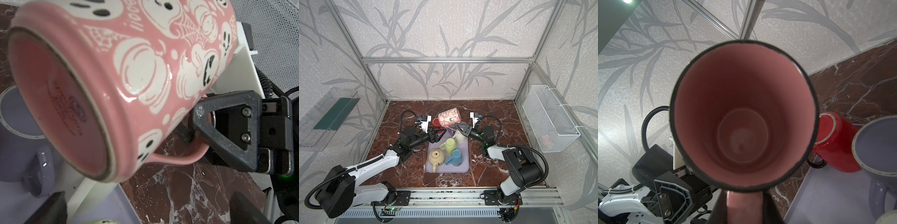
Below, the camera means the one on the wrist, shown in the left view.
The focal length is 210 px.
Do we move right or left to line up with the purple mug near (8, 133)?
Answer: left
Do we move right or left to line up with the handle near (192, 158)?
Answer: right
How much approach distance remains between the fingertips and the handle near (192, 158), in centimetres? Leave out the unit.
Answer: 5.6
What distance separates the purple mug near (8, 133) from the camera, in centimetres? Leave out the unit.
Answer: 21.2
